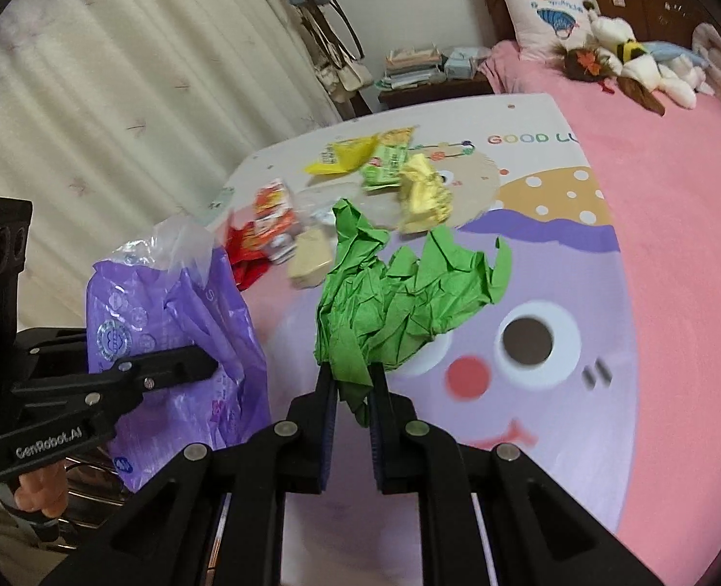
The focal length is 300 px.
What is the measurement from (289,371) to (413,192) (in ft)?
0.63

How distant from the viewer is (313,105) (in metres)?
0.94

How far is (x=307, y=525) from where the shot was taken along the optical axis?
0.16 m

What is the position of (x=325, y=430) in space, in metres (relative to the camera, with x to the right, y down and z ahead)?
(-0.010, 0.039, 0.078)

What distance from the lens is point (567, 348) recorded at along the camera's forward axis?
162 mm

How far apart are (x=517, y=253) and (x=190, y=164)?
67.7cm

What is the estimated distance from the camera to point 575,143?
9.84 inches

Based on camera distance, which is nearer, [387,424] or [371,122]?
[387,424]

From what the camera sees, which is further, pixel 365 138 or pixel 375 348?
pixel 365 138

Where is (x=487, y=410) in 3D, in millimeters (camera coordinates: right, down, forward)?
(81, 75, 167)

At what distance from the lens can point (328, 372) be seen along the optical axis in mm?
101

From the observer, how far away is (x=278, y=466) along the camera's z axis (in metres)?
0.06

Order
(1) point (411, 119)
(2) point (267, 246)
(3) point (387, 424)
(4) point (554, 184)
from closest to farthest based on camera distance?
(3) point (387, 424) < (4) point (554, 184) < (2) point (267, 246) < (1) point (411, 119)

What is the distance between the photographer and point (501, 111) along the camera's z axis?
337mm

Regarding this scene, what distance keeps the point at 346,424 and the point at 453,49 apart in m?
1.41

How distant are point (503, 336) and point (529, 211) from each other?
12.6 cm

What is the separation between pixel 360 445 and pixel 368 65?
1449 millimetres

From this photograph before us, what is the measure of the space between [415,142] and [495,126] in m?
0.11

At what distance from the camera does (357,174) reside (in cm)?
37.3

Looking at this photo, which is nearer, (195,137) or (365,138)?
(365,138)

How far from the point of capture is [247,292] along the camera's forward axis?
0.33 meters

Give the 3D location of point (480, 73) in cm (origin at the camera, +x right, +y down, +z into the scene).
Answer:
(44.6, -80.1, 80.5)

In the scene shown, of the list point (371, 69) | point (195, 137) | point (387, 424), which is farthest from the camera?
point (371, 69)
